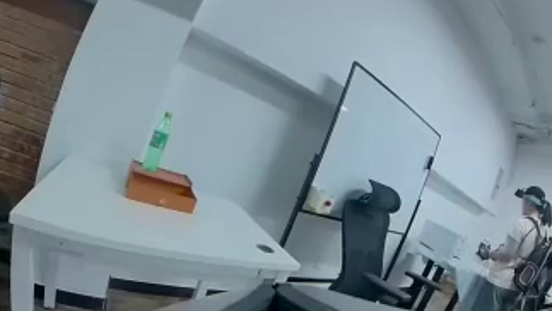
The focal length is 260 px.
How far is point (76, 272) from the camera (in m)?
1.001
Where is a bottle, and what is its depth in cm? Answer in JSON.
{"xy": [159, 137], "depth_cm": 93.6}
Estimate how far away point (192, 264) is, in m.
0.626
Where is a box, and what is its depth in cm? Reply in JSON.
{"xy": [156, 193], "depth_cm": 81.1}
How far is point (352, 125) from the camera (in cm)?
142.3
